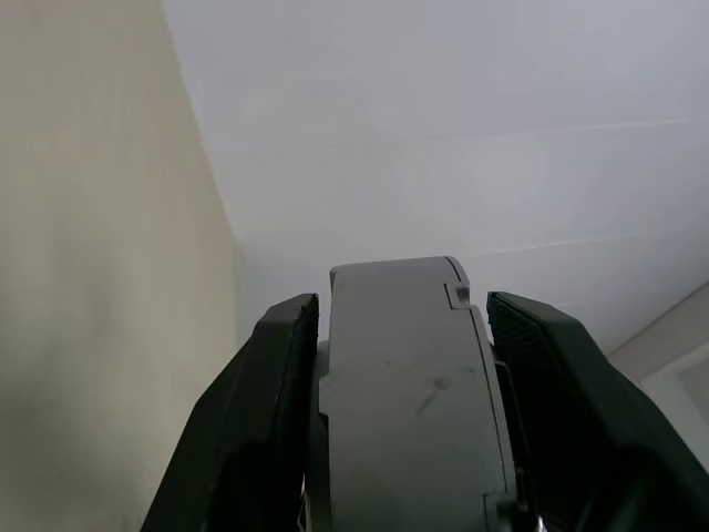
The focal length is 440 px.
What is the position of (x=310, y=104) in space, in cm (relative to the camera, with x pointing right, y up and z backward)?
(-5.3, 20.1, -53.9)

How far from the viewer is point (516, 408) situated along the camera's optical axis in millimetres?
75

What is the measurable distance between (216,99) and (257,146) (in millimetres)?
80

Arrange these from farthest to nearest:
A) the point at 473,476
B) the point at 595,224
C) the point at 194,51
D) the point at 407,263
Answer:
the point at 595,224 > the point at 194,51 > the point at 407,263 > the point at 473,476

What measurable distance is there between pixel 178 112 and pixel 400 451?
0.522m

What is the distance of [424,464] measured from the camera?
0.062 metres

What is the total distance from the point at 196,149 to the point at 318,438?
1.859 feet

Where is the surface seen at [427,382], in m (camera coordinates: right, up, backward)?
(0.011, -0.018, -0.070)

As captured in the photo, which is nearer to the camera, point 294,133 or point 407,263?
point 407,263

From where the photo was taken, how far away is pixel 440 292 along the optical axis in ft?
0.283

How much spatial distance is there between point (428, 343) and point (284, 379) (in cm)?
2.5

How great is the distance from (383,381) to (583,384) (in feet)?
0.096

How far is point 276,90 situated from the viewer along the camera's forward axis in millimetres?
520

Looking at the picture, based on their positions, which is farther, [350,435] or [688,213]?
[688,213]

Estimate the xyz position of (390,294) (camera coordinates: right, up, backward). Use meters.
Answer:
(0.007, -0.005, -0.088)

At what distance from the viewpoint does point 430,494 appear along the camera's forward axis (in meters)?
0.060

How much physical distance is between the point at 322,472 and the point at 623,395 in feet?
0.149

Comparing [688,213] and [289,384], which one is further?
[688,213]

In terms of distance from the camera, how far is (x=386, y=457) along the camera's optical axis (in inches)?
2.49

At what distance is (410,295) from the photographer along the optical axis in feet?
0.285

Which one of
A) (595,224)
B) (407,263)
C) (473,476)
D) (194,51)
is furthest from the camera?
(595,224)

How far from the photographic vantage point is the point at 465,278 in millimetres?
88

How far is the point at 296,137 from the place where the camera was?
57.5cm
